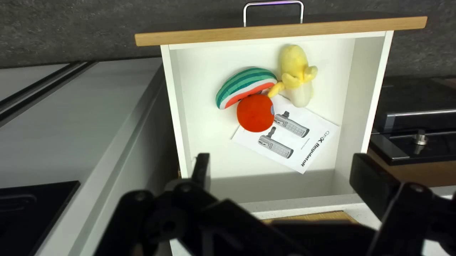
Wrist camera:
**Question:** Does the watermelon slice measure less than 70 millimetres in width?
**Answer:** yes

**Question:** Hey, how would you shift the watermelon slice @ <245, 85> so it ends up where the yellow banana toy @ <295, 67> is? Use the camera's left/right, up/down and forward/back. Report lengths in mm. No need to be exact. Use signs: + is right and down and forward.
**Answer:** 96, -33, -7

